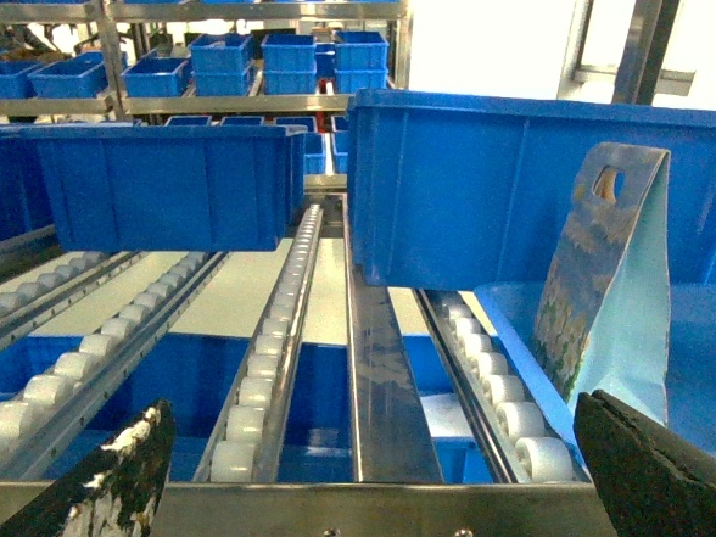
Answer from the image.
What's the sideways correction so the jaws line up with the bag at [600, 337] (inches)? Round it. 5 right
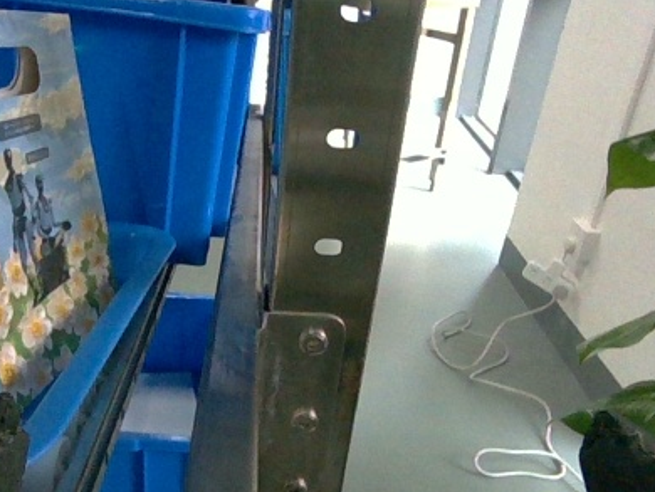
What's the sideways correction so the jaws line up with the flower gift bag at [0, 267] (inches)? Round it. 4 left
